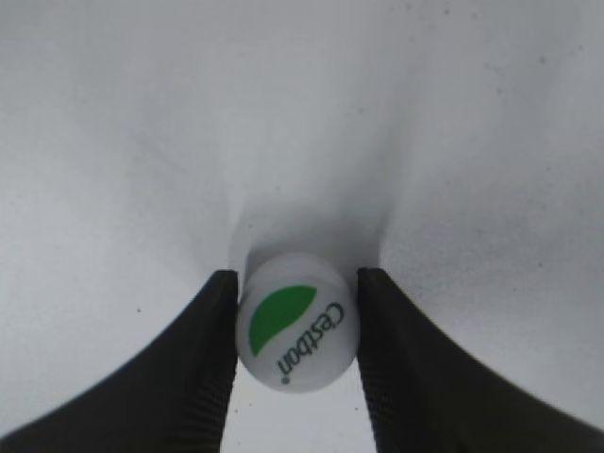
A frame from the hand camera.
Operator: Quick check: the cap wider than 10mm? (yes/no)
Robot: yes
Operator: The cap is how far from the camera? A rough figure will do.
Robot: approximately 106mm
